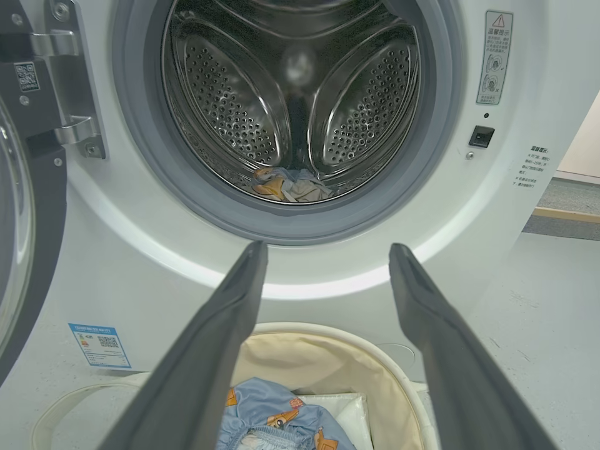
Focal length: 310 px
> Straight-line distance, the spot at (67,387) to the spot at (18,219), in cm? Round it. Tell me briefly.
The distance of the spot at (67,387) from the spot at (18,219) is about 50cm.
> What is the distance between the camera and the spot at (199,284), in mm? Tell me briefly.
From where the picture was taken, the spot at (199,284) is about 424mm away.
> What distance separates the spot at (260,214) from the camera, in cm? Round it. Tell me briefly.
The distance between the lens and the spot at (260,214) is 41cm.
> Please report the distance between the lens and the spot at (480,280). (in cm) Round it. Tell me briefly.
In this image, the depth of the spot at (480,280) is roughly 41cm.
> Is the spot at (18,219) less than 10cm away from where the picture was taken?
no
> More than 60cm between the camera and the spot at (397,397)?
no
